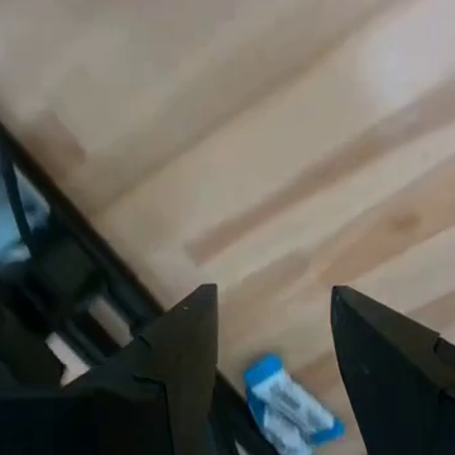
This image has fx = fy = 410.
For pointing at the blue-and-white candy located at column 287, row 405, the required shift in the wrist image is down.
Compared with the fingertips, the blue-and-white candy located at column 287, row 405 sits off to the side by 2.7 centimeters right.
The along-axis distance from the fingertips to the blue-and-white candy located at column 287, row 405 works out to 15.8 centimeters.
